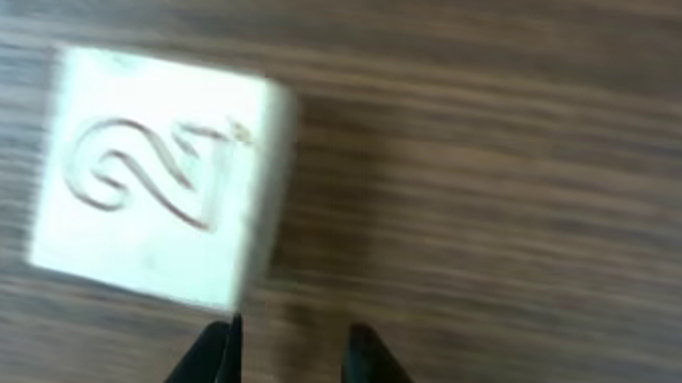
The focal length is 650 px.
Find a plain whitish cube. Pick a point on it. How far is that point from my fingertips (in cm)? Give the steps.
Where the fingertips would meet: at (289, 353), depth ≈ 9.5 cm
Plain whitish cube: at (170, 130), depth ≈ 8.3 cm
Forward = object depth - fingertip depth = 8.3 - 9.5 = -1.2 cm
Right of the fingertips ≈ -1.5 cm
Down from the fingertips ≈ -3.3 cm
Total distance = sqrt(forward^2 + right^2 + down^2) = sqrt((-1.2)^2 + (-1.5)^2 + (-3.3)^2) = 3.8 cm
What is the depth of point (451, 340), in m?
0.107
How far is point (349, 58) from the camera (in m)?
0.110
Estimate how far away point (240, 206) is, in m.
0.081
